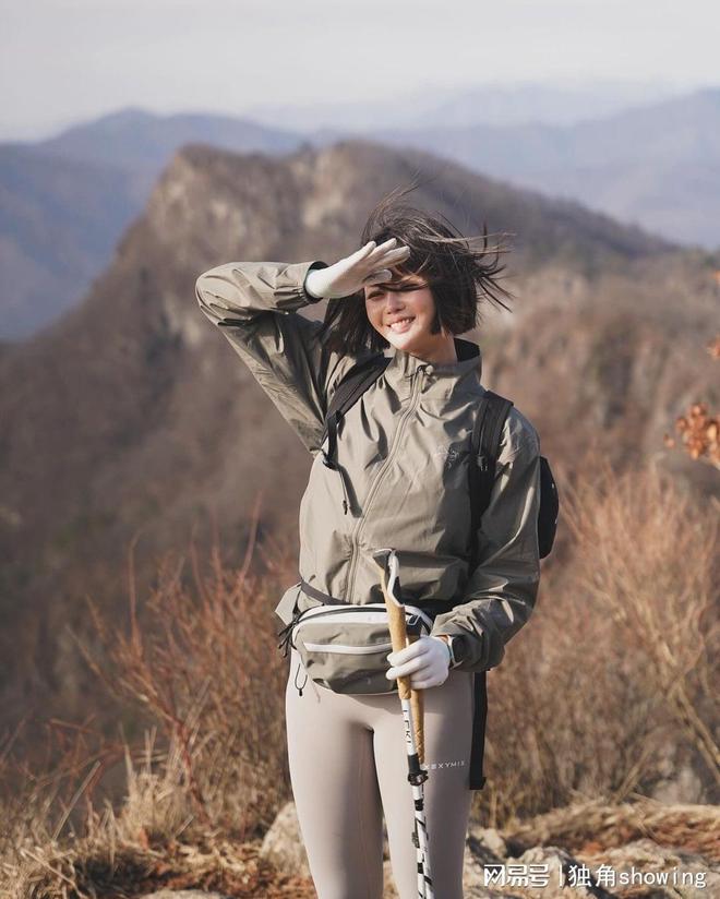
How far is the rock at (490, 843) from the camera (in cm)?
387.3
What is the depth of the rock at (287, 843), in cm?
390.0
